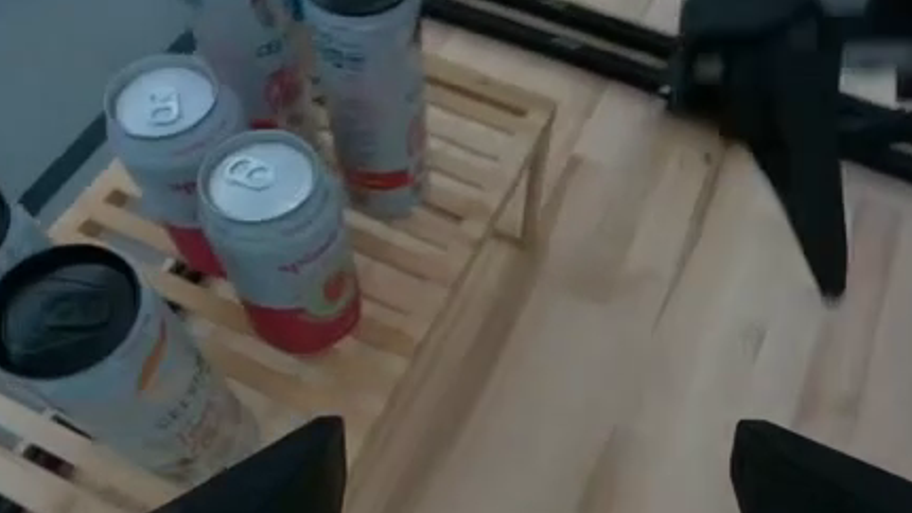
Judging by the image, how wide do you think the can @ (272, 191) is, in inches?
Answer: 2.3 in wide.
